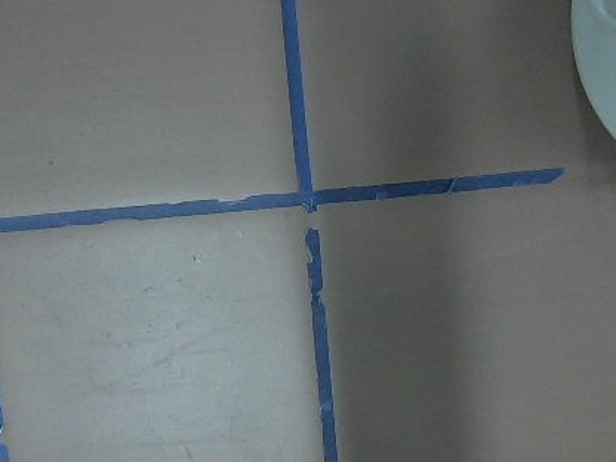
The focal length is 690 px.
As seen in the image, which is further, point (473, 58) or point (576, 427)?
point (576, 427)

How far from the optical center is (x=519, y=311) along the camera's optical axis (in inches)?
19.77

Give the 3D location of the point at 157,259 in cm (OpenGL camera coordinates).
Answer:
(-10.7, -2.1, -49.1)

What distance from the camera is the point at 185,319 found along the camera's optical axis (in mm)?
496

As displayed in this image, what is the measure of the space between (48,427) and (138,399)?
69 millimetres

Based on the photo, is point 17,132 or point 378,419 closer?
point 17,132

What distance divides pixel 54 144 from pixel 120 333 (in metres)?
0.140

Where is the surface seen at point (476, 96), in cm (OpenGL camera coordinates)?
(11.8, 9.4, -48.3)

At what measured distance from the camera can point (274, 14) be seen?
18.61 inches

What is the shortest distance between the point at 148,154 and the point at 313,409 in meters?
0.219

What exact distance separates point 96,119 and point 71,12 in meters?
0.071

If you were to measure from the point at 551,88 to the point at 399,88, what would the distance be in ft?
0.355

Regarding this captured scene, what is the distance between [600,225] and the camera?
49.6 cm

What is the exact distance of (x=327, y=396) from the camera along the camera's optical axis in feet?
1.660

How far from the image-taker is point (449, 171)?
489mm

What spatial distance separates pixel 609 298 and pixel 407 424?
0.579 feet

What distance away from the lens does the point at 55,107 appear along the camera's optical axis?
0.477 m

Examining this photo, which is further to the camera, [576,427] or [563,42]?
[576,427]

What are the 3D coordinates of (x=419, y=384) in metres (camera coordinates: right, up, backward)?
(0.083, -0.114, -0.507)

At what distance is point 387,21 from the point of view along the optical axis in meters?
0.475

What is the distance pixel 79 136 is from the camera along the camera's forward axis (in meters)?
0.479
